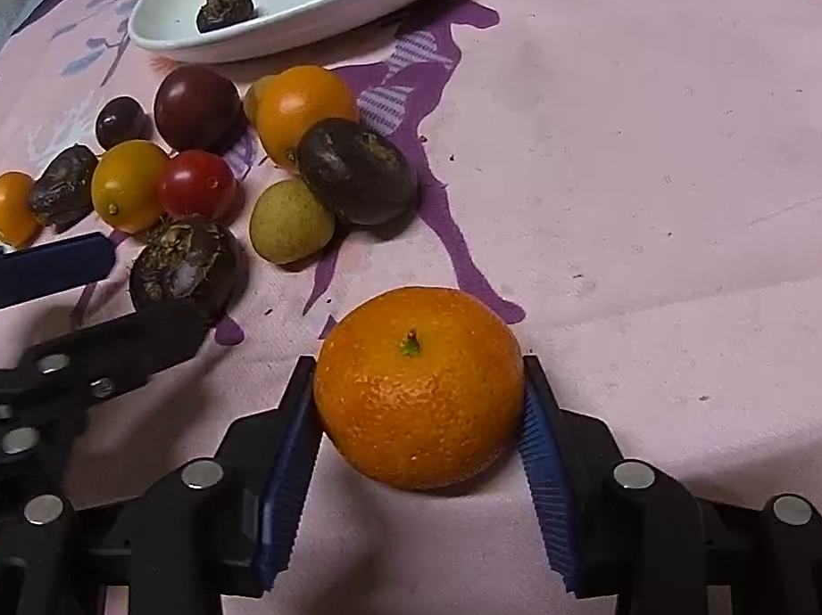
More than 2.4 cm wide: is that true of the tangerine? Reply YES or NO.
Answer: YES
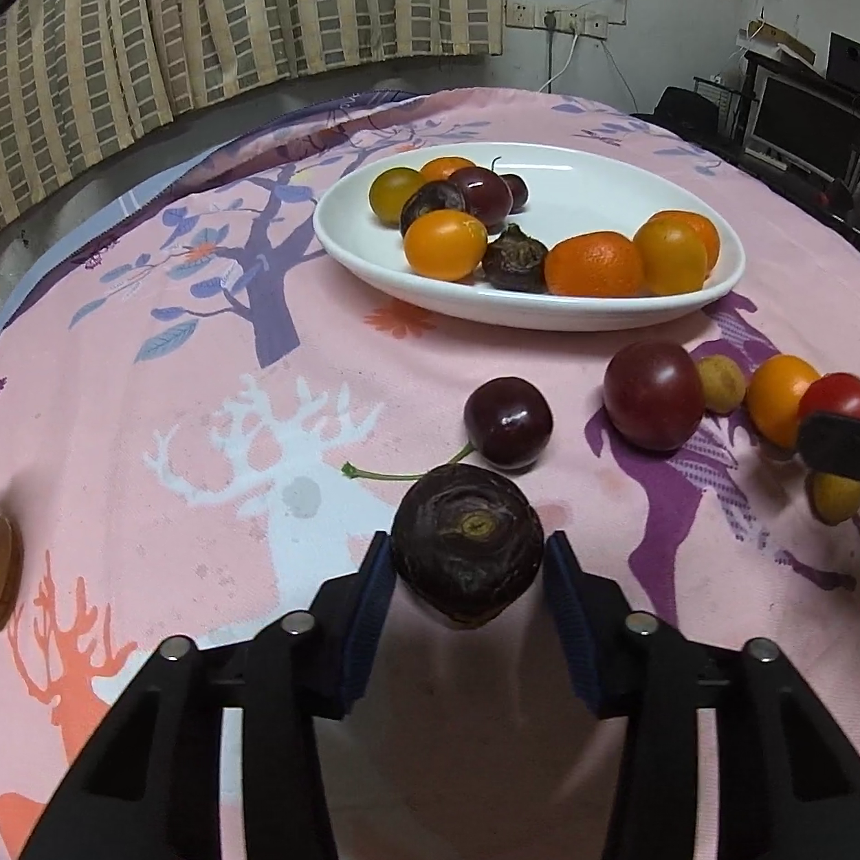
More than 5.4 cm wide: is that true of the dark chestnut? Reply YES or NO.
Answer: NO
